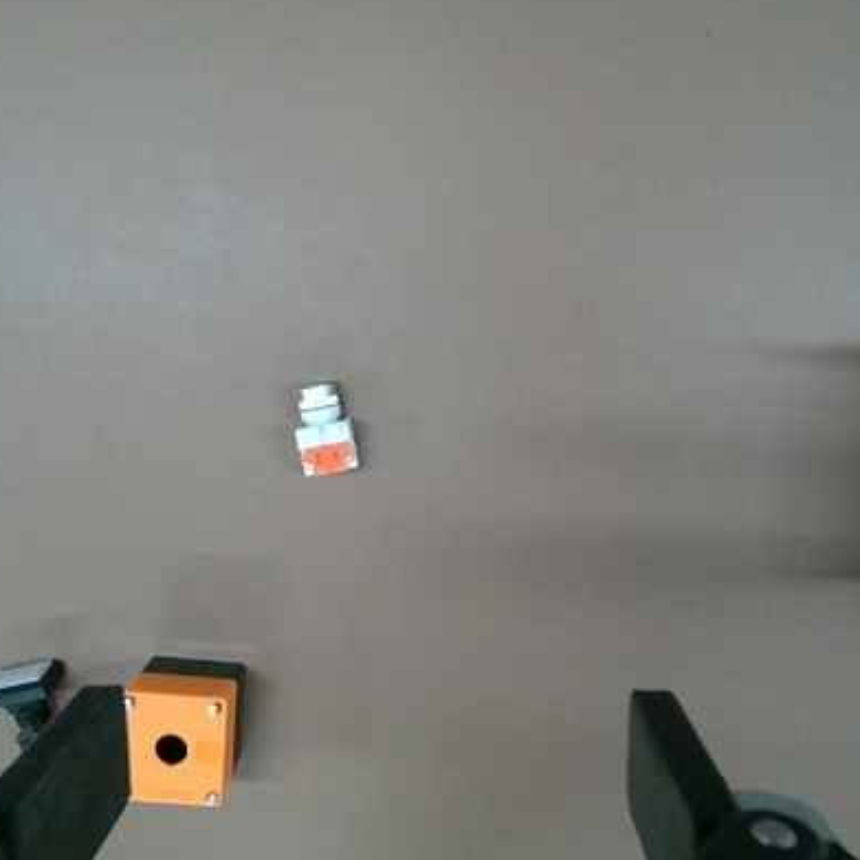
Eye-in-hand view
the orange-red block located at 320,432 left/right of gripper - left
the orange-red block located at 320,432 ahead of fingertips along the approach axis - 16.6 inches
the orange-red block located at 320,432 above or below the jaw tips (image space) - above
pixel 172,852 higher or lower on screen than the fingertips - lower
